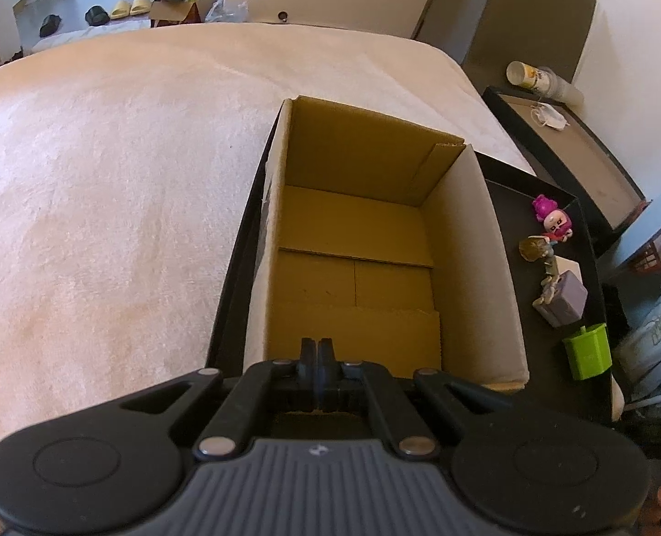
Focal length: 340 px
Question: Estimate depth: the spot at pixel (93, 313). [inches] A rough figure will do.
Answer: 8 inches

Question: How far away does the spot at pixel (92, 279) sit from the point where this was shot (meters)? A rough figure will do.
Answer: 0.22 meters

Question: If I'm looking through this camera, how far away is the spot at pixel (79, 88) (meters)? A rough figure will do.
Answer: 0.32 meters

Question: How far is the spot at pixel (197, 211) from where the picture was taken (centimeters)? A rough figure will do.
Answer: 28 centimeters

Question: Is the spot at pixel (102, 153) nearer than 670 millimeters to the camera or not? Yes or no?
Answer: yes

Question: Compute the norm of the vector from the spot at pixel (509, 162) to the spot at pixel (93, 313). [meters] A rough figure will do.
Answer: 0.51 meters

